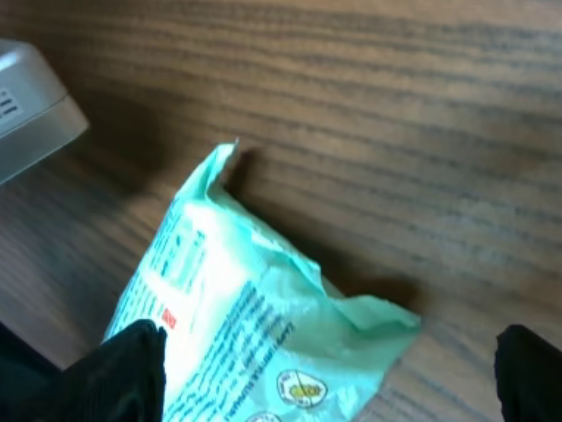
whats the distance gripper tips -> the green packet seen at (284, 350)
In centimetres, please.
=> 2.9 centimetres
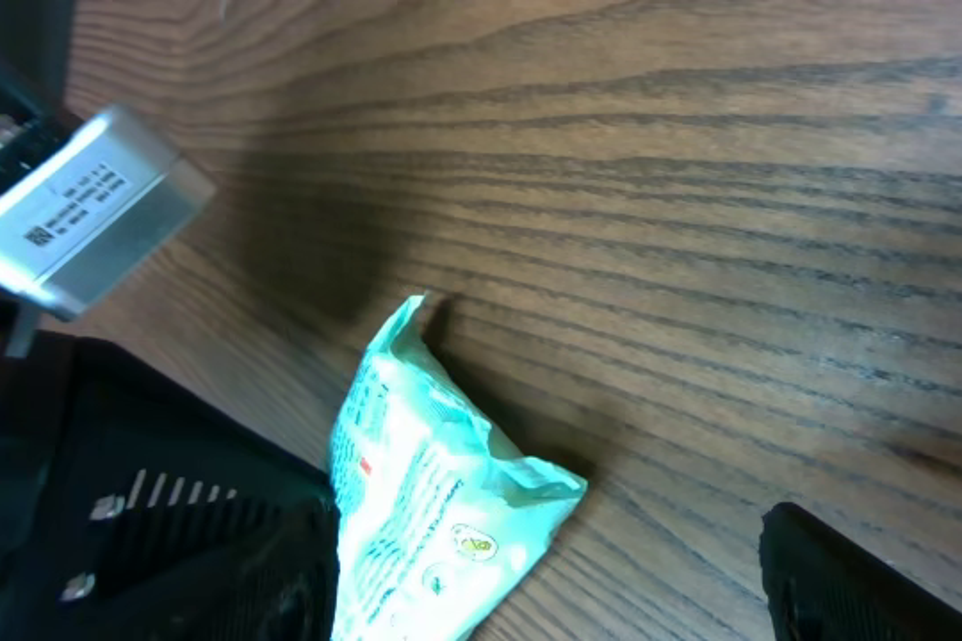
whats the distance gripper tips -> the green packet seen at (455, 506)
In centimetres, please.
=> 5.2 centimetres
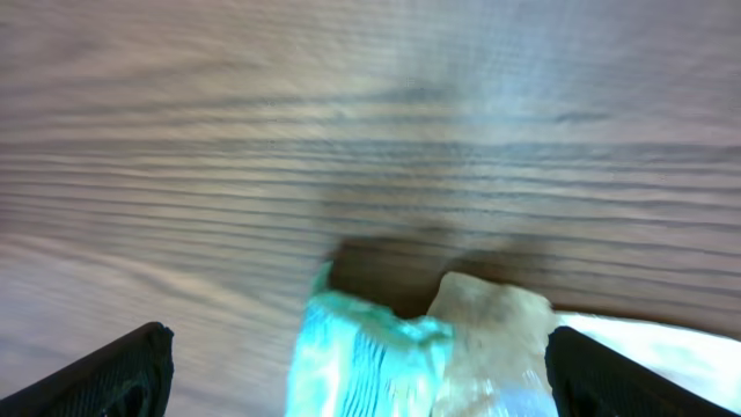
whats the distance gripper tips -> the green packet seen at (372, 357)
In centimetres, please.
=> 6.6 centimetres
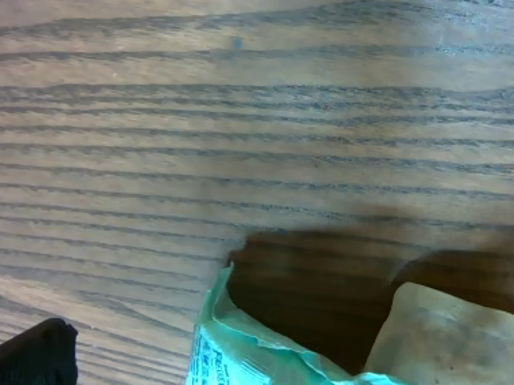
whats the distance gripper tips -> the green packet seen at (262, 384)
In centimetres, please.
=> 3.7 centimetres
